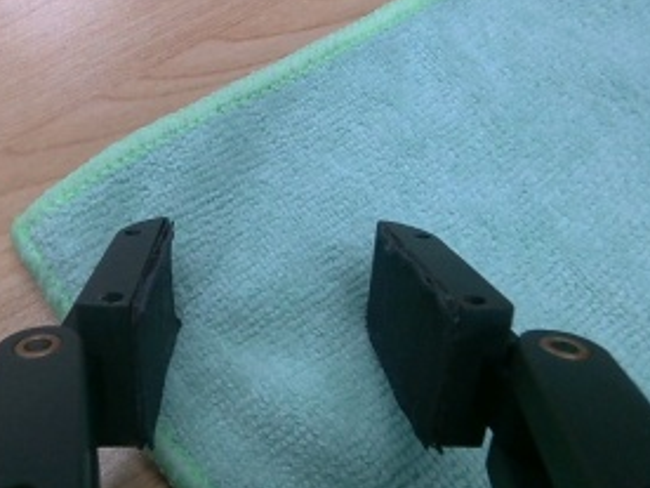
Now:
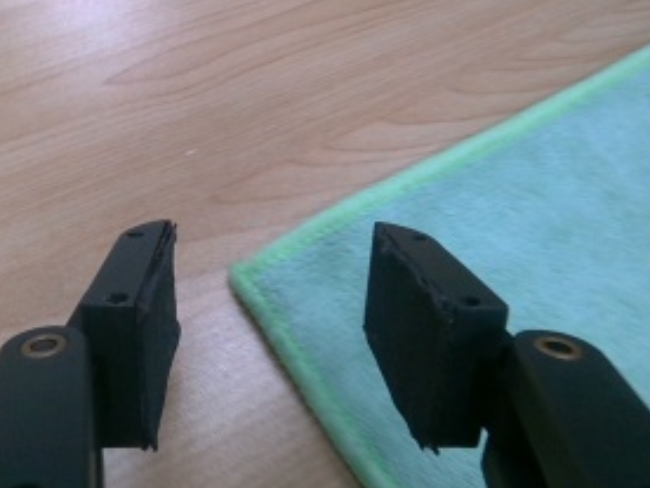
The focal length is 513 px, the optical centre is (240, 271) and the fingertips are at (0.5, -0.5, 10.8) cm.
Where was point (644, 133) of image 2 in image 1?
[518, 23]
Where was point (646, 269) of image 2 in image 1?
[515, 180]
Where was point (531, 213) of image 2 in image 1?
[380, 126]
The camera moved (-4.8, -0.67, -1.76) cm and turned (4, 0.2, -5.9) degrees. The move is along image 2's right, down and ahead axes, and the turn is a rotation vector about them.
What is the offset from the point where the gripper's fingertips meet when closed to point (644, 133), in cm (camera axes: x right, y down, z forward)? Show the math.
Same point in image 1: (518, 23)
Lens distortion: small
With the camera's turn undone = (518, 23) rotated by (-4, -0.2, 5.9) degrees = (529, 95)
Disparity in x = 529 - 644 = -115 px
Pixels from centre = 529 - 240 = 289 px
Depth = (focal length × move right - pixels from centre × move ahead) / disparity = (513 × (-4.8) - 289 × (-1.76)) / (-115) = (-2462.4 - (-508.64)) / (-115) = -1953.76 / (-115) = 17.0 cm
Right of the camera = (x - centre x) × depth / focal length = (644 - 240) × 17.0 / 513 = 13.4 cm
Down from the camera = (y - centre y) × depth / focal length = (133 - 271) × 17.0 / 513 = -4.6 cm
Offset = (right, down, depth) - fingertips = (13.4, -4.6, 17.0) - (0.5, -0.5, 10.8) = (12.9, -4.1, 6.2) cm
Would closing now pinch that exact spot? no
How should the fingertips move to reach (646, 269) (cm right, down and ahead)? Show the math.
Same point in image 1: (515, 180)
Lens distortion: small
With the camera's turn undone = (515, 180) rotated by (-4, -0.2, 5.9) degrees = (517, 245)
Disparity in x = 517 - 646 = -129 px
Pixels from centre = 517 - 240 = 277 px
Depth = (focal length × move right - pixels from centre × move ahead) / disparity = (513 × (-4.8) - 277 × (-1.76)) / (-129) = (-2462.4 - (-487.52)) / (-129) = -1974.88 / (-129) = 15.3 cm
Right of the camera ≈ 12.3 cm
Down from the camera ≈ 0.0 cm
Offset = (right, down, depth) - fingertips = (12.3, 0.0, 15.3) - (0.5, -0.5, 10.8) = (11.8, 0.5, 4.5) cm
Would closing now pinch that exact spot? no
